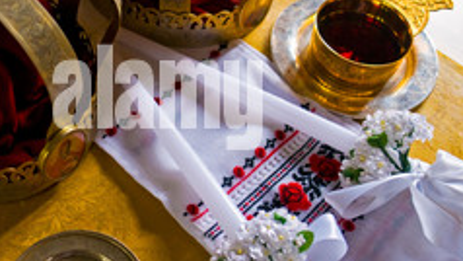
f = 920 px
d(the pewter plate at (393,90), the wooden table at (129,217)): 0.249 meters
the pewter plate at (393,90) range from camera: 0.777 meters
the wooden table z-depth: 0.723 meters
